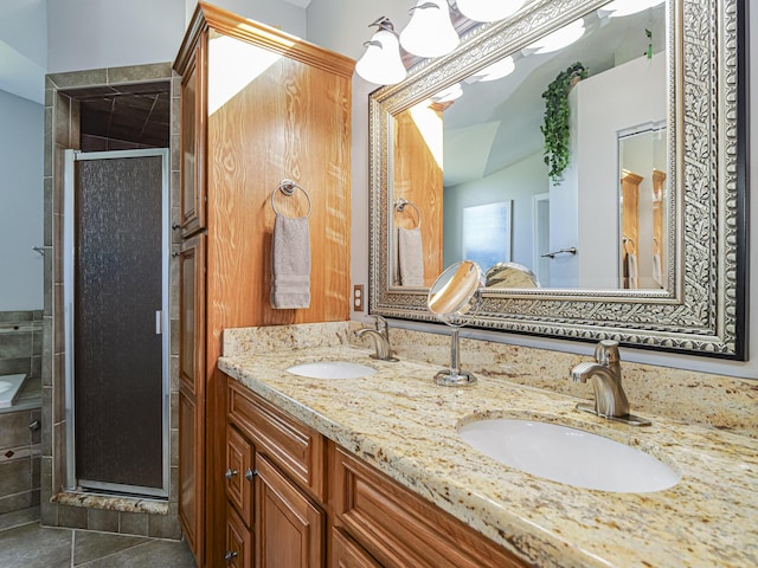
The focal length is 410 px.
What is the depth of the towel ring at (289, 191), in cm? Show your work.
Endpoints: (270, 200), (311, 200)
Actual size ~ 17.3 cm
Size in the image = 311 - 270 = 41 px
Depth = focal length * actual size / size in the image = 410 * 17.3 / 41 = 173.0 cm
